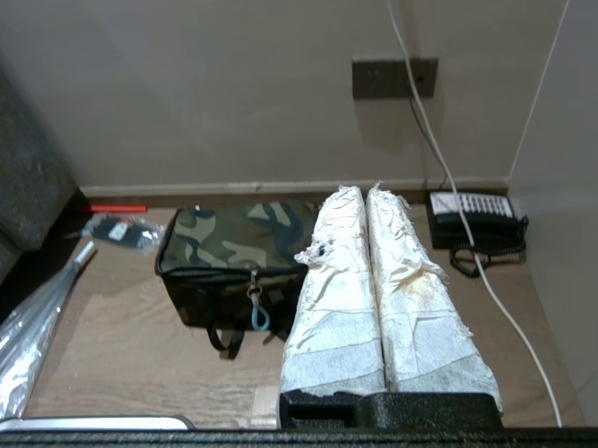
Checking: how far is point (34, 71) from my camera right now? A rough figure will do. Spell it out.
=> ninety centimetres
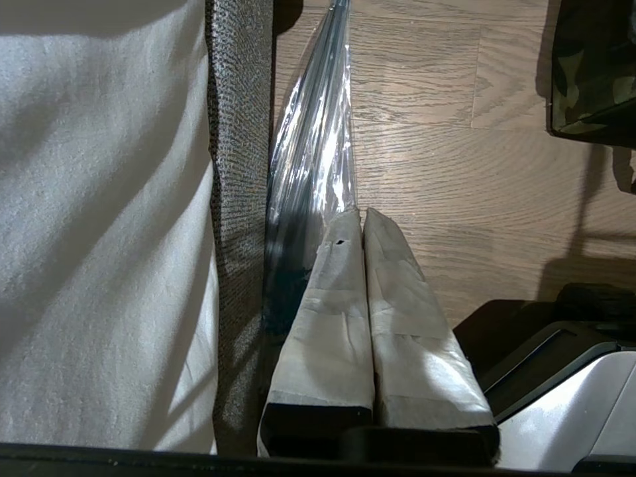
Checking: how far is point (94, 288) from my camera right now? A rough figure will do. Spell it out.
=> fourteen centimetres
